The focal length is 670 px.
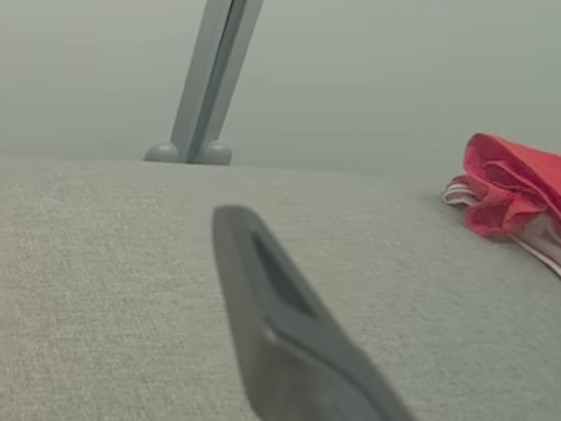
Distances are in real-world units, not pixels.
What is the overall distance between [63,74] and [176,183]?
305mm

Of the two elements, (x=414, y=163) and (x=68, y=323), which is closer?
(x=68, y=323)

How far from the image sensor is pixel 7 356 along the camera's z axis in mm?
246

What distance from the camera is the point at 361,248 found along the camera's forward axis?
413 millimetres

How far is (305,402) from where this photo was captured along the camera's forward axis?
77mm

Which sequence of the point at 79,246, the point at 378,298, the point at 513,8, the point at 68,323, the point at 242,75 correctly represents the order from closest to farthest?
the point at 68,323 → the point at 79,246 → the point at 378,298 → the point at 242,75 → the point at 513,8

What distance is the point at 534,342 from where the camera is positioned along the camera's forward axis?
37.8cm

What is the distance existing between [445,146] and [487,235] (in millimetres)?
500

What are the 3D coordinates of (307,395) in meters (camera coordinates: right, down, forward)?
(0.003, 0.020, 0.077)

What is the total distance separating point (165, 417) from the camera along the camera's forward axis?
0.820 ft

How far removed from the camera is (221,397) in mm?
268

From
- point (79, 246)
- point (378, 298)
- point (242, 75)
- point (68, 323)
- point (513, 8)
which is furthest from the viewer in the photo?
point (513, 8)

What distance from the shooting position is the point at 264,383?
83 mm

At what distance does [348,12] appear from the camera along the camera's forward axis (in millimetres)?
784

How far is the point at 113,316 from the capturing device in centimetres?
28.6

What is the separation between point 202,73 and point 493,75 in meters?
0.393

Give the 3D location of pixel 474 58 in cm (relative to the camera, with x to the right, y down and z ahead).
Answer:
(23.0, -18.8, 90.0)

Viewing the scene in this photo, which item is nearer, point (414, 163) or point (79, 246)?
point (79, 246)

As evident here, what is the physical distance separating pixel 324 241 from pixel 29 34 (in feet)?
1.278

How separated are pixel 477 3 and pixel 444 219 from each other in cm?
45.1

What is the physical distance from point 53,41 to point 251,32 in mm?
221

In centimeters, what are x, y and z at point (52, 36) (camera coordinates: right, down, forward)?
(-22.2, -17.4, 63.1)

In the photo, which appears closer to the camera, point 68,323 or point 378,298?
point 68,323
